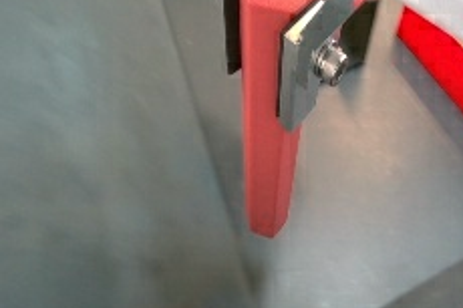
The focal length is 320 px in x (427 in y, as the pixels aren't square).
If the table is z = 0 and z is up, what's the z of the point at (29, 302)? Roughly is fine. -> It's 0.12 m up.
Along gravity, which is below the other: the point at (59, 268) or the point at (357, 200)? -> It's the point at (357, 200).
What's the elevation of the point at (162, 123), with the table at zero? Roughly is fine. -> Its height is 0.05 m.
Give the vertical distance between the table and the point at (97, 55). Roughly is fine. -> It's 0.09 m up.
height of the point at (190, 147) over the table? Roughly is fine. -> It's 0.03 m up.
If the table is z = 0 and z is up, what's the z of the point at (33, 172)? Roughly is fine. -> Its height is 0.12 m.
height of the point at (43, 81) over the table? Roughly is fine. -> Its height is 0.12 m.
